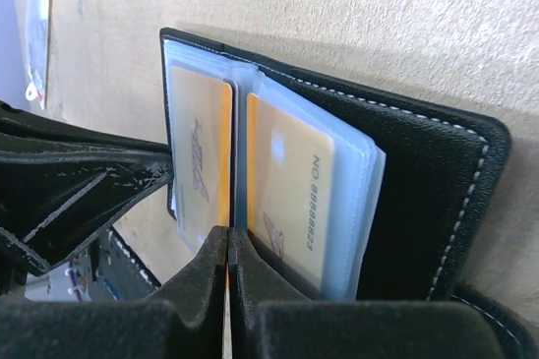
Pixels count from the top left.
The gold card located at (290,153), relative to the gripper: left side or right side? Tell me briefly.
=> Right, no doubt.
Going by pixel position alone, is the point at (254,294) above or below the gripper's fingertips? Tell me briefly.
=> In the photo, the point at (254,294) is below the gripper's fingertips.
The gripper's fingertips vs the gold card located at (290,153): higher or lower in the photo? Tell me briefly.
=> In the photo, the gripper's fingertips appear lower than the gold card located at (290,153).
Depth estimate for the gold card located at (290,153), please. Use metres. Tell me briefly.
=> Close to 0.107 m.
